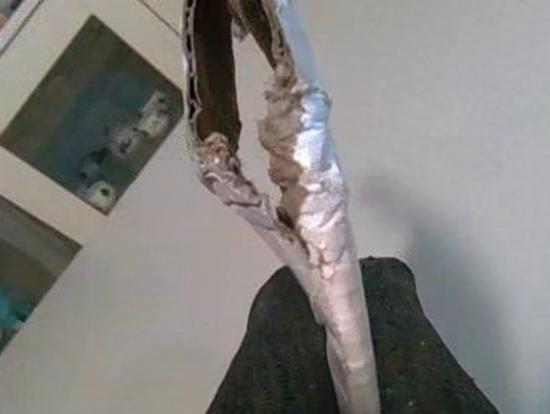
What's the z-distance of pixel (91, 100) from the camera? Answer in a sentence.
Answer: Pixel (91, 100) sits about 89.2 centimetres away.
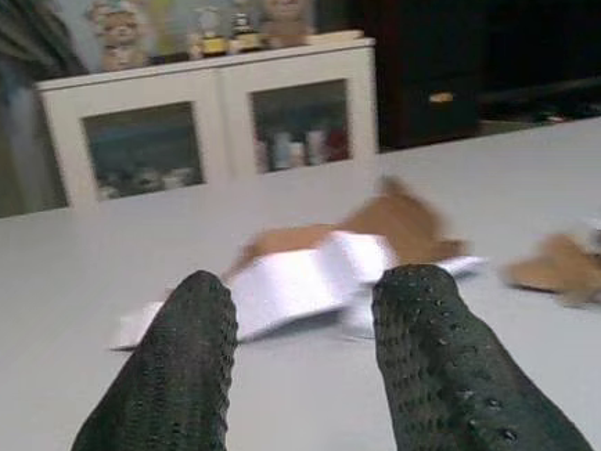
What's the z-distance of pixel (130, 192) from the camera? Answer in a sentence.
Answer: Pixel (130, 192) sits about 119.5 centimetres away.
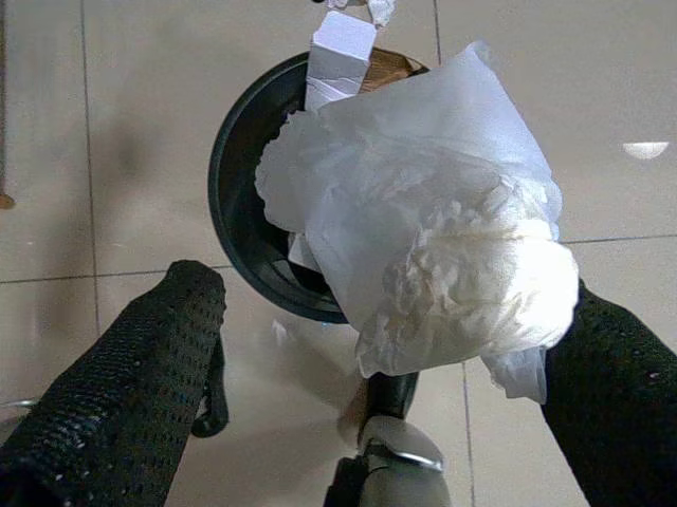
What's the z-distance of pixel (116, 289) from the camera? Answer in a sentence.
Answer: Pixel (116, 289) sits about 62.9 centimetres away.
